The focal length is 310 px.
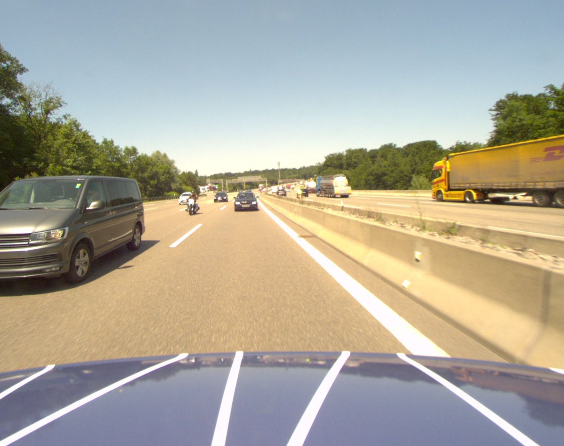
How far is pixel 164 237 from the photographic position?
441 inches

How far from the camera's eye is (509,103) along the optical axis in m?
65.7

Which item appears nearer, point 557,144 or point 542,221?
point 542,221

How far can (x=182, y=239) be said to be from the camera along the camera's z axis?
1062 cm

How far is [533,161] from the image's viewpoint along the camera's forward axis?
2077 cm

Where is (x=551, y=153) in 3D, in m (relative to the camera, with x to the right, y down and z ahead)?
(14.73, -4.02, 19.65)

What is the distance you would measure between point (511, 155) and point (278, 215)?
15.6 m

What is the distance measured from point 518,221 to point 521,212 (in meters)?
5.40

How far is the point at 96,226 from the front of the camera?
574 centimetres

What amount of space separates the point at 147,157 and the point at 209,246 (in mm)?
73266

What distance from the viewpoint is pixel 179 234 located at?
11875mm

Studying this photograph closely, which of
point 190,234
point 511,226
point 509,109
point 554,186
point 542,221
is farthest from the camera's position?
point 509,109

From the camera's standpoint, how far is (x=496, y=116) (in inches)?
2805

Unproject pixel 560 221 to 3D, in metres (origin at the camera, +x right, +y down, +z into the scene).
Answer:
(10.94, -0.16, 14.44)

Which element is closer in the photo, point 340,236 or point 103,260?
point 103,260

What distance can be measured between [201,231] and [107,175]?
53.5 m

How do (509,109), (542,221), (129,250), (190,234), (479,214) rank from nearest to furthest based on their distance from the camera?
1. (129,250)
2. (190,234)
3. (542,221)
4. (479,214)
5. (509,109)

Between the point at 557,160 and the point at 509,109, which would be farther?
the point at 509,109

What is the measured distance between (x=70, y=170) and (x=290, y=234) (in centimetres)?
4260

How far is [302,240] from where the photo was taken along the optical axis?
1042 centimetres

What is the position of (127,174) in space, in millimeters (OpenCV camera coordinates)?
(-30901, -9493, 57523)

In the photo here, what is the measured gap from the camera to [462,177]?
27006mm

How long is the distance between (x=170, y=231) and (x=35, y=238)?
8.33 meters
